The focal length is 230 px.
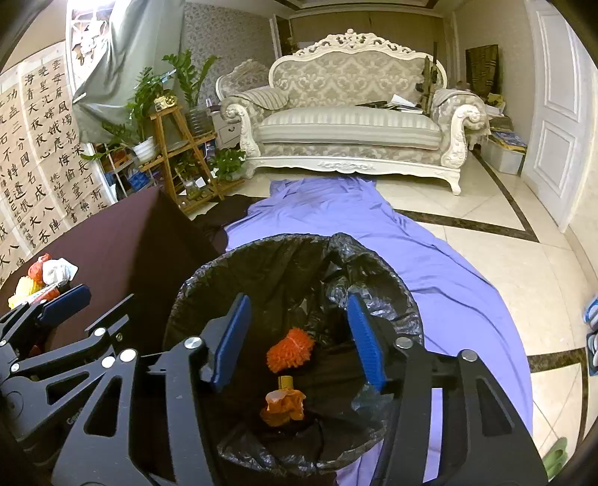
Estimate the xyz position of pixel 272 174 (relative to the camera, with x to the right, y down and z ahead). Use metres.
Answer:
(-0.217, -0.535, 1.771)

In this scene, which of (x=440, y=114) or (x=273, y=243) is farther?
(x=440, y=114)

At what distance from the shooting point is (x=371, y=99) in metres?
1.60

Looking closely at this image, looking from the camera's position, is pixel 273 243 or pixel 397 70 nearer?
pixel 273 243

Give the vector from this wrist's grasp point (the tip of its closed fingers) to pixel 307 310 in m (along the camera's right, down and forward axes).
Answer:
(0.010, 0.069, 0.218)

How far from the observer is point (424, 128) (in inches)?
43.78

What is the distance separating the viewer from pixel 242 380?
27.2cm

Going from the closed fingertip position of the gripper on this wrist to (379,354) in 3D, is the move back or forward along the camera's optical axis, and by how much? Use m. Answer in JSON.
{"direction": "back", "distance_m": 0.057}

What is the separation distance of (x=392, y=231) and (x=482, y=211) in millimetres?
724

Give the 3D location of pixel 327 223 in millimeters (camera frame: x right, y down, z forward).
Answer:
(148, -101, 1223)

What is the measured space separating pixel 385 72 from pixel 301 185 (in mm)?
1235

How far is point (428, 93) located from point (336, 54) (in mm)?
879

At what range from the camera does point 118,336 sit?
0.09 meters

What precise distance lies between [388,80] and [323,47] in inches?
28.06

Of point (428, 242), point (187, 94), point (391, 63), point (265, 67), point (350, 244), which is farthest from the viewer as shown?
point (265, 67)

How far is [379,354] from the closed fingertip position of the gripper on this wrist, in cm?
6.4

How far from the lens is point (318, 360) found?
0.28 m

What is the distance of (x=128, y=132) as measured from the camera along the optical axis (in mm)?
1029

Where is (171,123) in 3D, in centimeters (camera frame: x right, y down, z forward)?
(-86.9, -79.9, 123.4)

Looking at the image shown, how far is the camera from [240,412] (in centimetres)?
22.5

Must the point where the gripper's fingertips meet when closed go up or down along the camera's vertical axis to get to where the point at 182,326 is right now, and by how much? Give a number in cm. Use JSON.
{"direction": "down", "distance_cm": 6.2}

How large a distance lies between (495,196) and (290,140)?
158.7 cm

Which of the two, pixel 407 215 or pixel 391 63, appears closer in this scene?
pixel 407 215

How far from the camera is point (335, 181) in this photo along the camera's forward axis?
154.4 centimetres

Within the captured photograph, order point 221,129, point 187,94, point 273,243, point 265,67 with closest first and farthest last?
point 273,243
point 187,94
point 221,129
point 265,67

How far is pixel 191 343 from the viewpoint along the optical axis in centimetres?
7.3

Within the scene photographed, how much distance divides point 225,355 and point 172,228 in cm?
32.9
